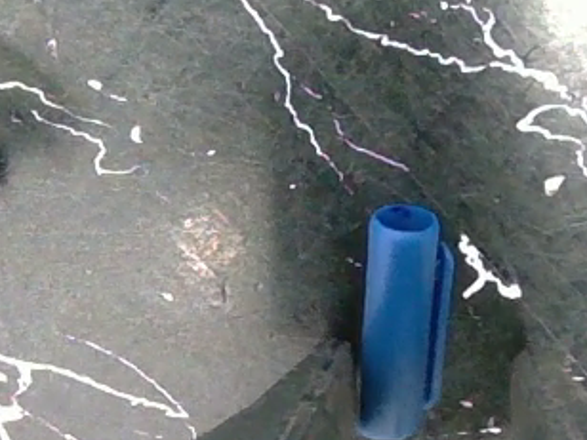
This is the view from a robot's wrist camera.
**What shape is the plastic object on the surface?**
It is a hollow, slightly tapered cylinder with a thin clip along one side.

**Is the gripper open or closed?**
I can't tell for certain, because the gripper's fingers aren't clearly visible in the photo.

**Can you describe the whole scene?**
A blue plastic pen cap with a side clip lies on a dark grey-green, marble-look surface. The surface has jagged white veins and a few purplish lines, with a pale brownish worn patch left of the cap. Shadows darken part of the surface, and there is a bright area in the top right corner.

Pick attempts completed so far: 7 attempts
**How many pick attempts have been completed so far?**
7 pick attempts have been completed so far.

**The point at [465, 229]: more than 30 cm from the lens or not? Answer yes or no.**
No

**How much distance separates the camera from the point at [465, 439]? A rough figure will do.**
~16 cm

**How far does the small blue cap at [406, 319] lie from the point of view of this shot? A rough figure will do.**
~13 cm

